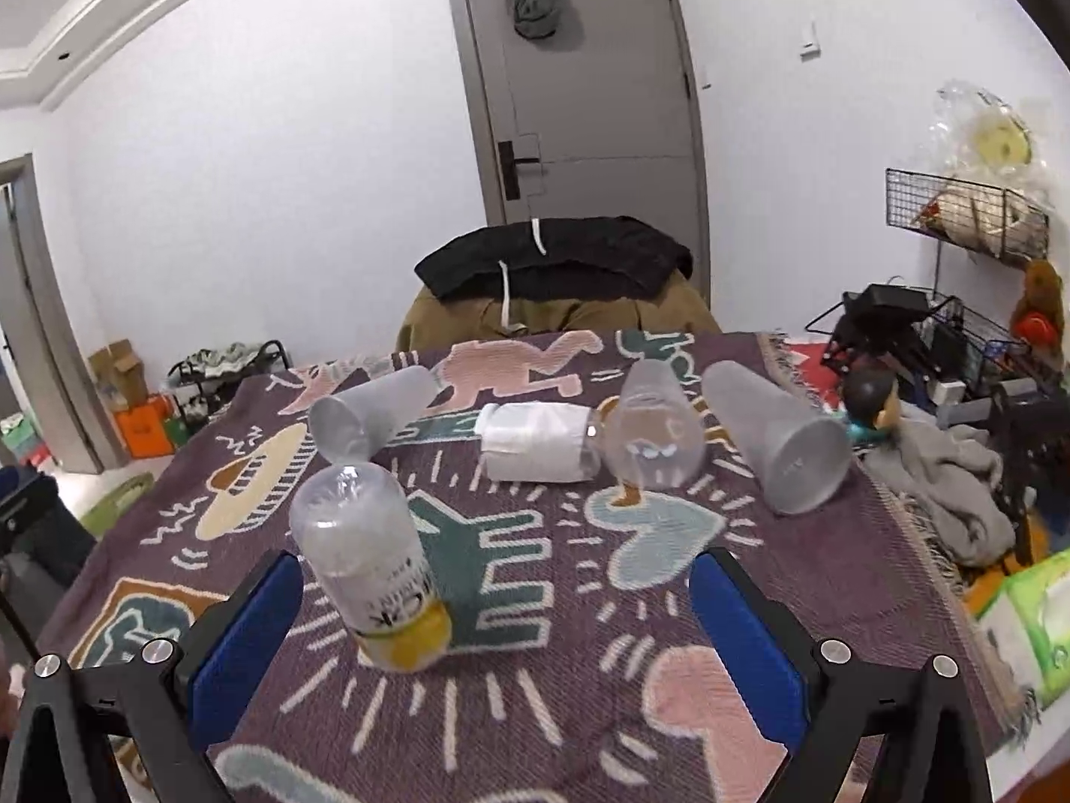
(1) Which is farther away in this picture, the purple patterned blanket @ (x=548, y=654) or the grey door @ (x=586, y=84)? Format: JSON
Solution: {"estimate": "grey door"}
(2) Would the white-wrapped cup @ (x=537, y=444) go between two walls 0.2 m apart? Format: JSON
Solution: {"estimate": true}
(3) Give the depth of the large frosted cup @ (x=781, y=437) relative to the camera. Report lengths in m. A rough figure will do. Format: JSON
Solution: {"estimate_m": 0.29}
(4) How much distance separates the camera from the white-wrapped cup @ (x=537, y=444), in m? A rough figure will do. Format: JSON
Solution: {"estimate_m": 0.38}
(5) I need the actual distance from the grey door @ (x=586, y=84) to the large frosted cup @ (x=781, y=437), not the on-screen one. Report lengths in m. A rough figure will do. Format: JSON
Solution: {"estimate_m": 1.68}
